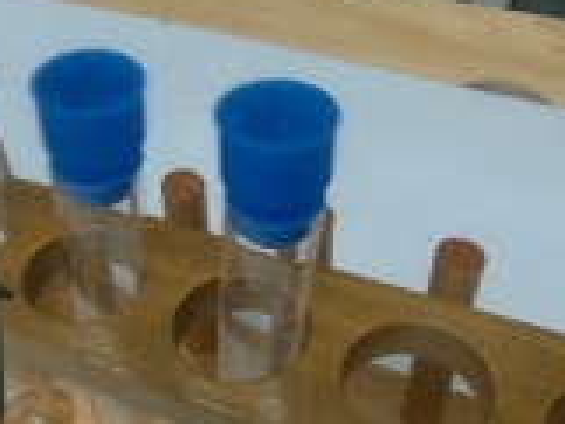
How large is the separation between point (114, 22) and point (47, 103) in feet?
0.891

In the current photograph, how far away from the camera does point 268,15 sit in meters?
0.398

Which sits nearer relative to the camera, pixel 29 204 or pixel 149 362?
pixel 149 362

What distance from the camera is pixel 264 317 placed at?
11.9 centimetres

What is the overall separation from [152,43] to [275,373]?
25.4cm

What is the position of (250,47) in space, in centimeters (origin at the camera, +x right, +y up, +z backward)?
(-1.5, 7.2, -33.9)

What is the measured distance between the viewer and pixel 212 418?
0.381 feet

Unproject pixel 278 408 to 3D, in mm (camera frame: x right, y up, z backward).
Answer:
(-1, -30, -114)

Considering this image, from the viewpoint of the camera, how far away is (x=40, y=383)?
0.195 meters

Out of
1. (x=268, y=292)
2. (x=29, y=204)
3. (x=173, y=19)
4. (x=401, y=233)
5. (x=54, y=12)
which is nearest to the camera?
(x=268, y=292)

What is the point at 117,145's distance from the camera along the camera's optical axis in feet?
0.355

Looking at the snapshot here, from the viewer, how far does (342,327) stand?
0.406 ft

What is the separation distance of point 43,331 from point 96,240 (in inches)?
0.75

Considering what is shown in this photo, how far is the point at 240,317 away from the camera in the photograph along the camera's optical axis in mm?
120

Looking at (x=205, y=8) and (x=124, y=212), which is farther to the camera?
(x=205, y=8)

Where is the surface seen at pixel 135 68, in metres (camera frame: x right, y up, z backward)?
(-0.022, 0.021, -0.110)

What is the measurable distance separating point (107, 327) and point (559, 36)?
0.314 meters

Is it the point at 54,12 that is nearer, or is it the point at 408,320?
the point at 408,320

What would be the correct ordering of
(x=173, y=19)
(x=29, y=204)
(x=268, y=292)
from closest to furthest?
(x=268, y=292) < (x=29, y=204) < (x=173, y=19)

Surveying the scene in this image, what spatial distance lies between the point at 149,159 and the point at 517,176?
13.3 centimetres

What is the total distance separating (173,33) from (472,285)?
0.239m

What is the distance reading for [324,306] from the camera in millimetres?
127

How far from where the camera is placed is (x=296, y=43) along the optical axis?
0.380m
